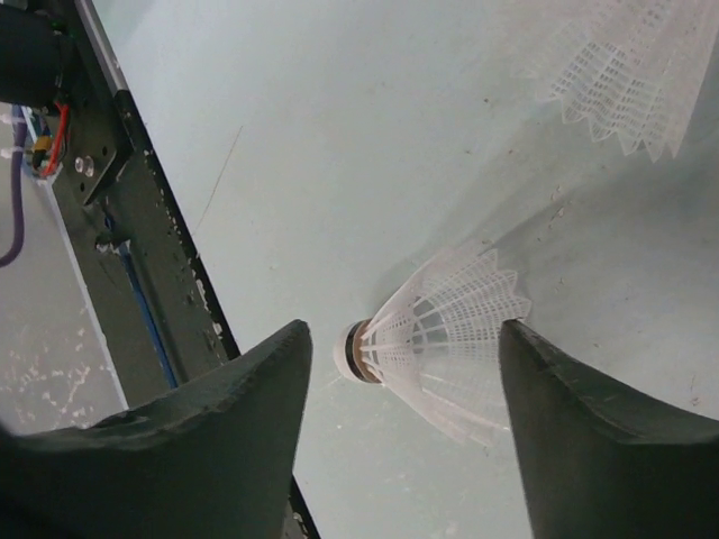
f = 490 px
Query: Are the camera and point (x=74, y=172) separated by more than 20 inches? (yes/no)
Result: No.
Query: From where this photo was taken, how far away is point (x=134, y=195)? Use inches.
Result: 12.9 inches.
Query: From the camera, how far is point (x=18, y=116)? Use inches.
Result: 16.8 inches.
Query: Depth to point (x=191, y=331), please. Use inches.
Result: 11.8 inches.
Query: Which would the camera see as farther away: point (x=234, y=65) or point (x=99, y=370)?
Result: Point (x=99, y=370).
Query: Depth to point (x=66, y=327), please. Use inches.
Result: 15.8 inches.
